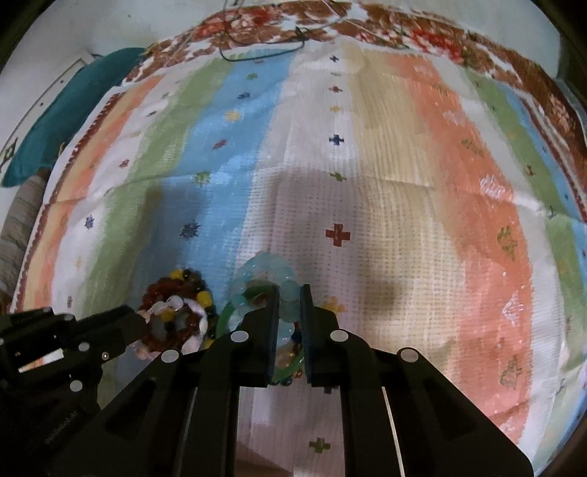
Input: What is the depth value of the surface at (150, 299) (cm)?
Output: 17.1
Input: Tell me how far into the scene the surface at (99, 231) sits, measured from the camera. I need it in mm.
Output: 218
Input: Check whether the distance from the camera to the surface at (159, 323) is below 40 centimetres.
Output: Yes
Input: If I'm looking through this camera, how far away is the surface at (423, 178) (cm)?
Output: 19.0
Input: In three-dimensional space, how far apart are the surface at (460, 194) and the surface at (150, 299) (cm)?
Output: 31.6
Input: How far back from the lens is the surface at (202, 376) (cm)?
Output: 5.6
